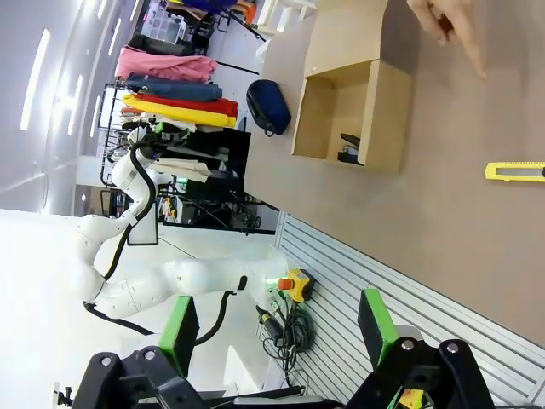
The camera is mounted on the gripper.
> Give me the range from the camera to pixel x=35, y=289. Answer in cm. Answer in a sentence.
That's 114.6 centimeters.
> For this image, determine the depth of pixel x=255, y=131. Answer in cm. Tell me briefly.
Around 109.1 centimeters.
> What's the range from the camera to pixel x=171, y=74? Answer in cm. Answer in a sentence.
The camera is 192.5 centimeters from pixel x=171, y=74.
> Q: distance between pixel x=171, y=74 and pixel x=285, y=273? Answer in cm. Tell me briefly.
Somewhere around 164.3 centimeters.
> Which lies at the greater depth: pixel x=91, y=344 or pixel x=285, y=273? Tell me briefly.
Pixel x=91, y=344, I'd say.
> Can you measure pixel x=501, y=234 to pixel x=35, y=289? Answer in cm. Tell me briefly.
About 170.4 centimeters.
> Tell me the distance from the viewpoint to pixel x=501, y=234. Answer in cm. Answer in a sentence.
The camera is 32.5 centimeters from pixel x=501, y=234.
